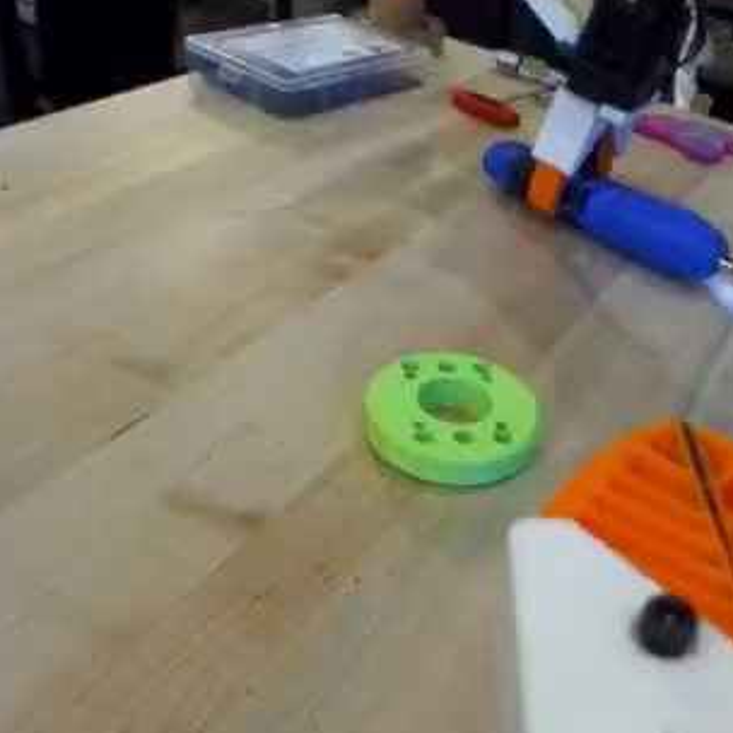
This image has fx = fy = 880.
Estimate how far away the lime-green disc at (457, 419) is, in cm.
43.7
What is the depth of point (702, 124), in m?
0.893
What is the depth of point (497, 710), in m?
0.325
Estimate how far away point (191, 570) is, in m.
0.355
